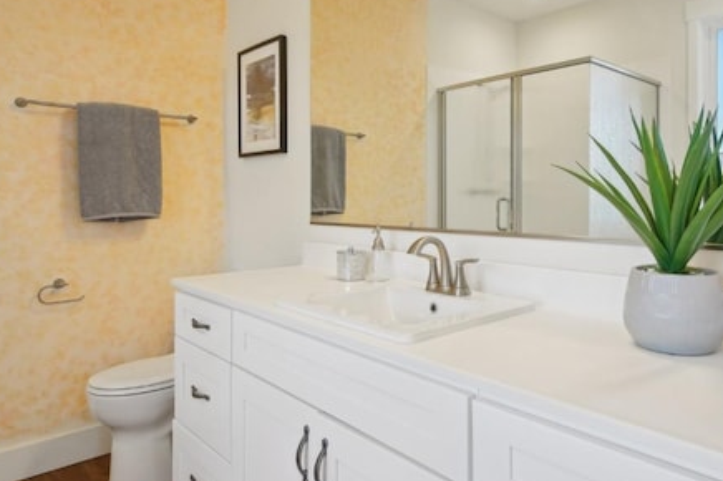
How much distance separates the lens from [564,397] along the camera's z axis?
0.68 metres

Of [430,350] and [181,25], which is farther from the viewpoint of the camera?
[181,25]

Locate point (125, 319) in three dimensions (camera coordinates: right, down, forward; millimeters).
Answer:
(-1027, 337, 2468)

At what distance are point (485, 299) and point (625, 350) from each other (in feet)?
1.41

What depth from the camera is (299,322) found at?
1187 mm

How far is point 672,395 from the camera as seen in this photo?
67 cm

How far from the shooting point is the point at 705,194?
2.91 feet

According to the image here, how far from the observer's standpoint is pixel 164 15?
2.44 meters

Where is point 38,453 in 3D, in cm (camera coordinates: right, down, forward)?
(-125, 83, 229)

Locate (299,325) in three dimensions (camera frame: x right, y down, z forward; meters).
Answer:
(-0.13, 0.19, 1.18)

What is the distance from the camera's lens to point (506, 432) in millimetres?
738

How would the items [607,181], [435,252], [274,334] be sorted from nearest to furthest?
[607,181] → [274,334] → [435,252]

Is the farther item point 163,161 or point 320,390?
point 163,161

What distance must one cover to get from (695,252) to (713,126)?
261 mm

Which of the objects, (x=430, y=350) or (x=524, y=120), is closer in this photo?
(x=430, y=350)

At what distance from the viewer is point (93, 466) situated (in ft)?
7.67

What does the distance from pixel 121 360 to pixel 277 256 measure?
840 mm

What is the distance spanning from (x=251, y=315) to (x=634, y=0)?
1.20m

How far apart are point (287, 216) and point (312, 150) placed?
344mm

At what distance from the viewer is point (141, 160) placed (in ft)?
7.65

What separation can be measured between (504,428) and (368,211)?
1.17 m

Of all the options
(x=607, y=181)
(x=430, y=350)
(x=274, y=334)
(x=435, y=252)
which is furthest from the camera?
(x=435, y=252)

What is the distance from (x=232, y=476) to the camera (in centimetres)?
149
